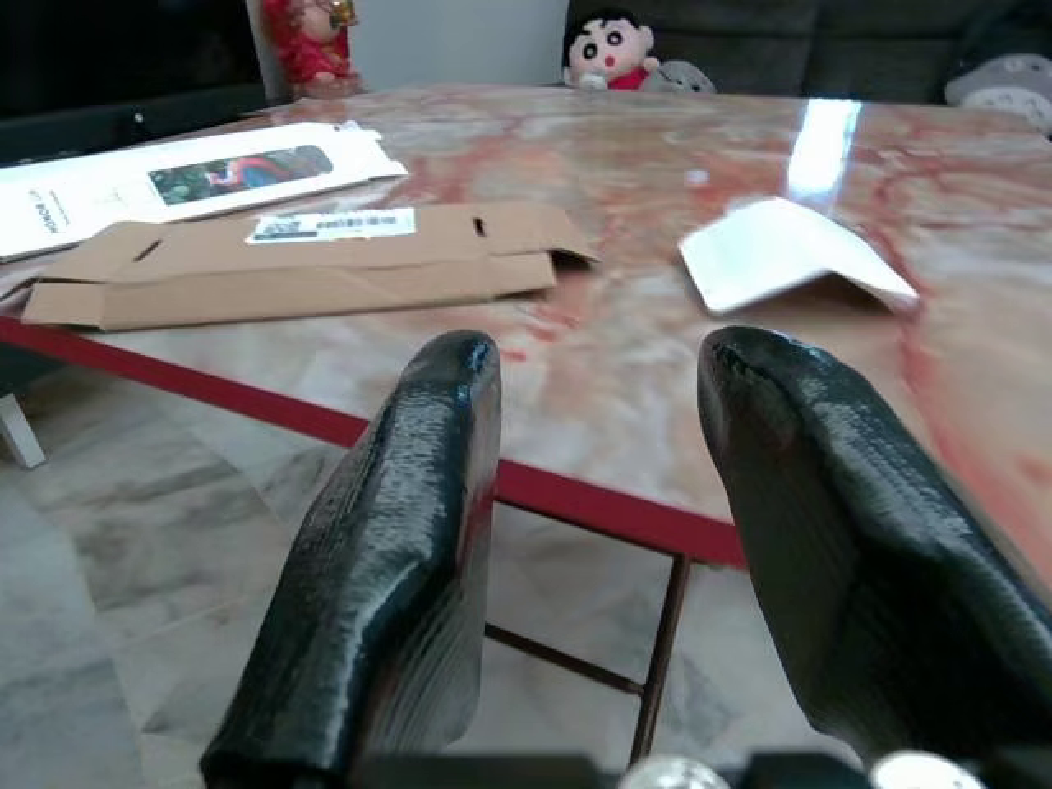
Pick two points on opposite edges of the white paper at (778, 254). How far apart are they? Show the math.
Physical size ≈ 9.2 cm
Endpoints: (684, 256), (876, 253)
Size in the image = √((876 − 684)² + (256 − 253)²) = 192 px
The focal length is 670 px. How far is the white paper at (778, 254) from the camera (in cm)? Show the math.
Distance from the camera = focal length × physical size ÷ size in the image = 670 × 9.2 ÷ 192 = 32.1 cm
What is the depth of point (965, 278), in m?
0.346
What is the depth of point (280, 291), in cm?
32.9
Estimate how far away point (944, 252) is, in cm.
37.9
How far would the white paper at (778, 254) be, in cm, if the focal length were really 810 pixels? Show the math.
Distance from the camera = focal length × physical size ÷ size in the image = 810 × 9.2 ÷ 192 = 38.8 cm
